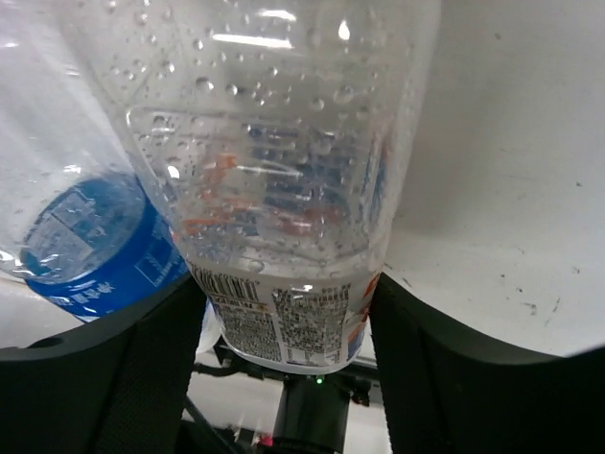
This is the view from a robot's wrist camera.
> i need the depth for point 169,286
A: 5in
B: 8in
A
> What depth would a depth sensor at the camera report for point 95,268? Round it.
5in
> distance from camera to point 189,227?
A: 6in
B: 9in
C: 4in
C
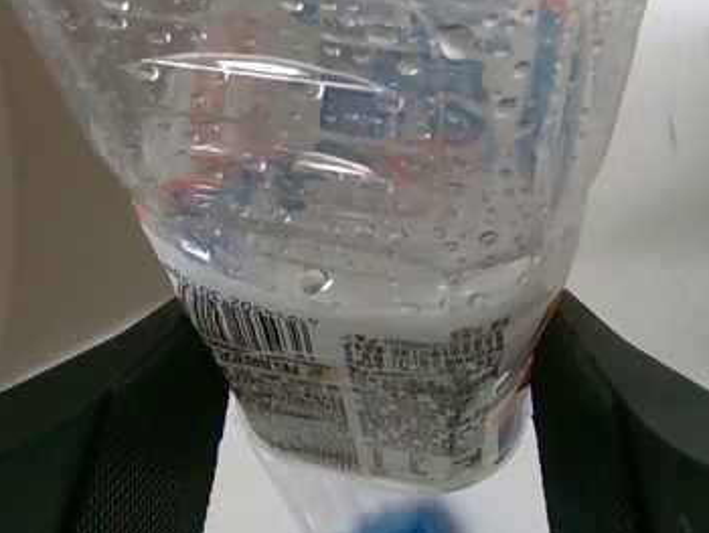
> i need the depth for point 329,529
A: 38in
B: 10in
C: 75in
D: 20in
D
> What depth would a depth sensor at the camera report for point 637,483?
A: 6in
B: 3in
B
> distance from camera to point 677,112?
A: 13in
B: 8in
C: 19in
A
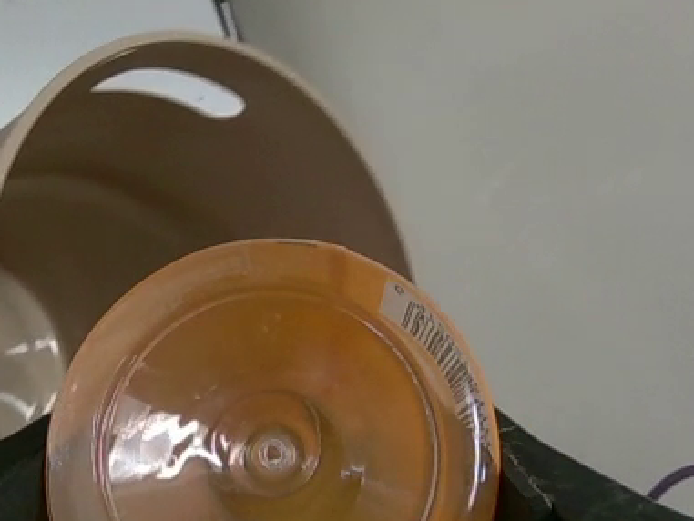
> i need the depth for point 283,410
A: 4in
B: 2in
A
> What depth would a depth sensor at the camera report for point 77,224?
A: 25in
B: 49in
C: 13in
C
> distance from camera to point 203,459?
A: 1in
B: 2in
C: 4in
C
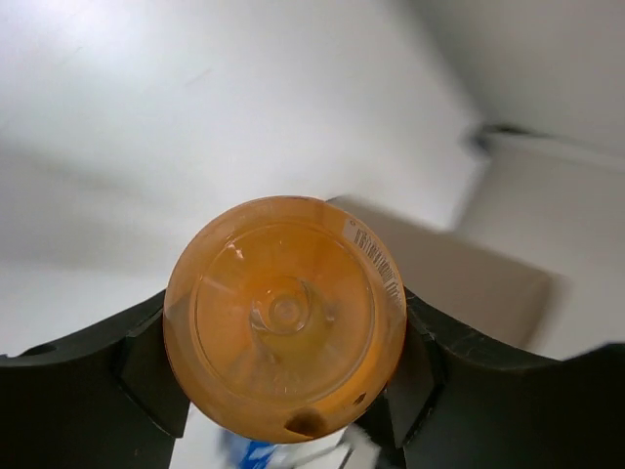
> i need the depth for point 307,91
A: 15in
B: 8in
A
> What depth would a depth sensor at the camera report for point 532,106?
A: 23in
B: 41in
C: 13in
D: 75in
A
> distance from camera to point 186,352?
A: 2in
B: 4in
B
